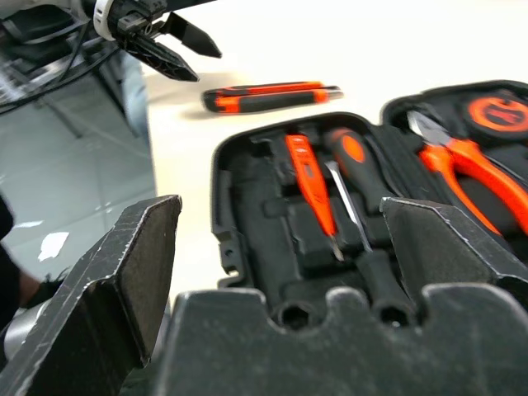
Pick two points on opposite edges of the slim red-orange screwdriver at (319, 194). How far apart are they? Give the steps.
True span ≈ 1.8 cm
Edge pixels: (306, 200), (328, 192)
Span in pixels = √((328 − 306)² + (200 − 192)²) = 23 px
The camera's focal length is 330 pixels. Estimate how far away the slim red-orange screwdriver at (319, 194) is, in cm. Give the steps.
Distance from the camera = focal length × true span / span in pixels = 330 × 1.8 / 23 = 25.8 cm
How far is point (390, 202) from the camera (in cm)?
9.8
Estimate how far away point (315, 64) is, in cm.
41.0
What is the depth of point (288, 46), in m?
0.453
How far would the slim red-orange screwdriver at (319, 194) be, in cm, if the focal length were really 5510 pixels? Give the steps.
Distance from the camera = focal length × true span / span in pixels = 5510 × 1.8 / 23 = 431.2 cm
